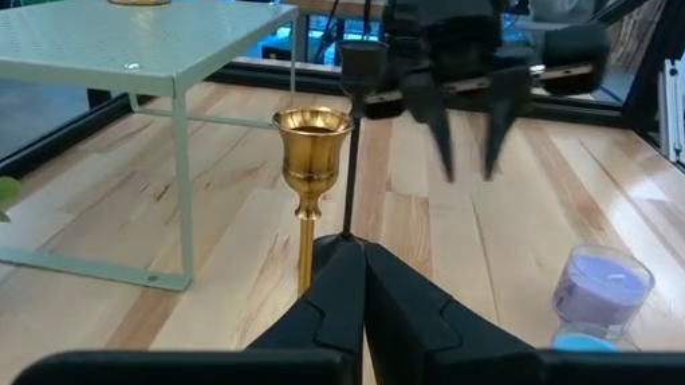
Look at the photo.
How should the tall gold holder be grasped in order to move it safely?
Grip it gently around its slender stem and keep it vertical while lifting.
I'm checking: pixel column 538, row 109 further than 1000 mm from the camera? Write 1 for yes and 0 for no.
0
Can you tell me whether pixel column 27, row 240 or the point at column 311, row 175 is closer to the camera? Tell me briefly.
I'd say the point at column 311, row 175.
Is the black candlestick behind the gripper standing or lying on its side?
It is standing upright.
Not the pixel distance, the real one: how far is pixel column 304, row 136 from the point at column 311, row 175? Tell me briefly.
18 mm
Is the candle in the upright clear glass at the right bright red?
No, it is pale purple.
